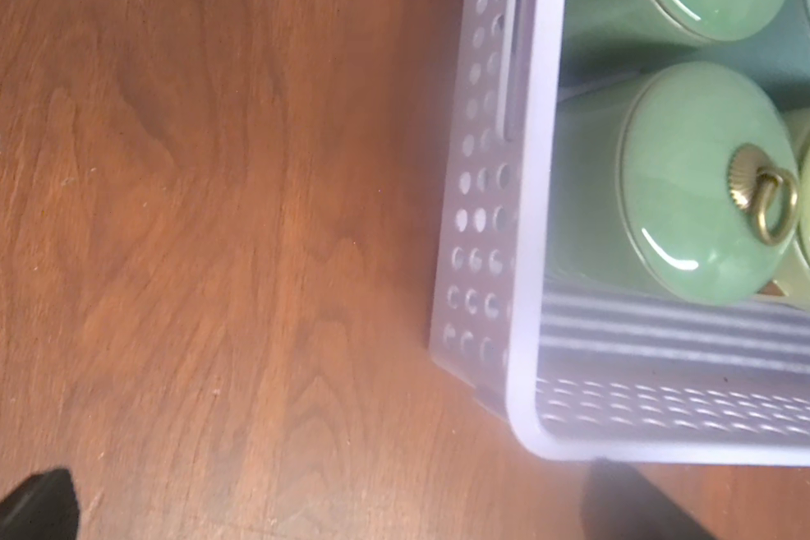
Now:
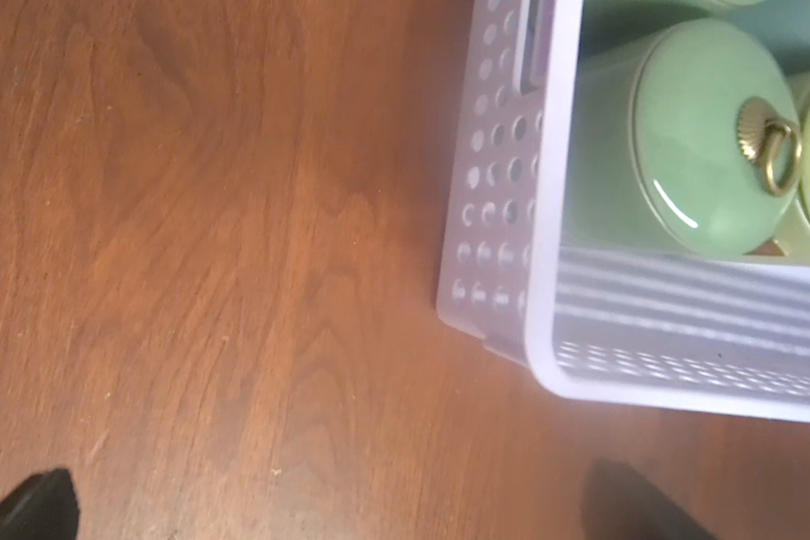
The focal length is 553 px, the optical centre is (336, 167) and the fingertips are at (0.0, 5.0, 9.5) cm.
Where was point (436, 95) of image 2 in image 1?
[425, 131]
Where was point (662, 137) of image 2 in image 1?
[648, 188]
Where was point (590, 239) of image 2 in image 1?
[582, 278]
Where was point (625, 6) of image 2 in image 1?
[611, 41]
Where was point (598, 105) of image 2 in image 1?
[586, 151]
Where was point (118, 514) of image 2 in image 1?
out of view
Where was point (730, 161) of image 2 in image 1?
[721, 210]
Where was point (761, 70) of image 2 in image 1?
[753, 113]
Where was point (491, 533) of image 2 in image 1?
out of view
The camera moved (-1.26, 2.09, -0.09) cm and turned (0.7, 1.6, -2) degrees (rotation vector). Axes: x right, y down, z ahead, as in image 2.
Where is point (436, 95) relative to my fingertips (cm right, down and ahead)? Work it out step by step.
In image 1: (425, 131)
Lens distortion: small
Without the rotation = (425, 131) rotated by (-0.7, -1.6, 2) degrees = (410, 141)
Shift in y = 141 - 95 = 46 px
Pixels from centre = 141 - 167 = -26 px
Depth = (focal length * move down - pixels from centre * move ahead) / shift = (553 * 2.09 - (-26) * (-0.09)) / 46 = (1155.77 - 2.34) / 46 = 1153.43 / 46 = 25.1 cm
Right of the camera: about 4.6 cm
Down from the camera: about -3.1 cm
Offset = (right, down, depth) - fingertips = (4.6, -3.1, 25.1) - (0.0, 5.0, 9.5) = (4.6, -8.1, 15.6) cm
Would closing now pinch that exact spot? no
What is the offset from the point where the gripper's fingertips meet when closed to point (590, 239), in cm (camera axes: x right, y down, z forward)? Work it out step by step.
In image 1: (582, 278)
Lens distortion: small
Without the rotation = (582, 278) rotated by (-0.7, -1.6, 2) degrees = (560, 292)
Shift in y = 292 - 239 = 53 px
Pixels from centre = 292 - 167 = 125 px
Depth = (focal length * move down - pixels from centre * move ahead) / shift = (553 * 2.09 - 125 * (-0.09)) / 53 = (1155.77 - (-11.25)) / 53 = 1167.02 / 53 = 22.0 cm
Right of the camera: about 10.2 cm
Down from the camera: about 2.7 cm
Offset = (right, down, depth) - fingertips = (10.2, 2.7, 22.0) - (0.0, 5.0, 9.5) = (10.2, -2.3, 12.5) cm
Would closing now pinch that exact spot? no
